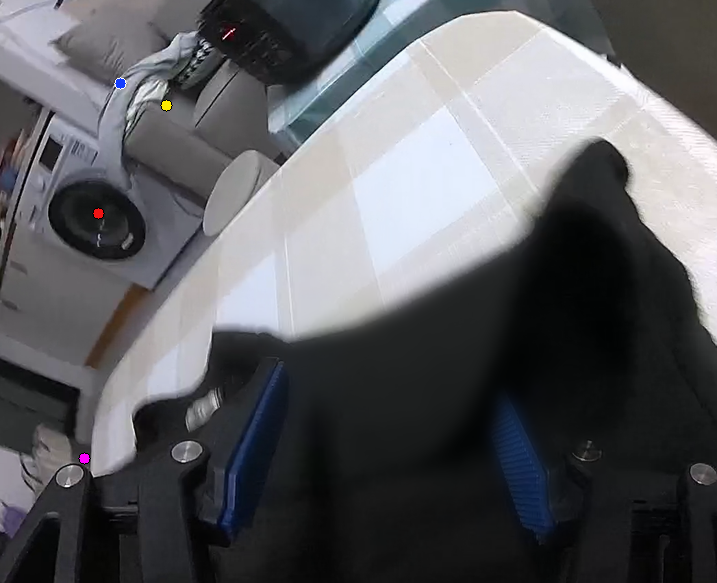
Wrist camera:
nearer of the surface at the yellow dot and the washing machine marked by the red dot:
the surface at the yellow dot
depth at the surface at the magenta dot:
5 feet
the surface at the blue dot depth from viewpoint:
4 feet
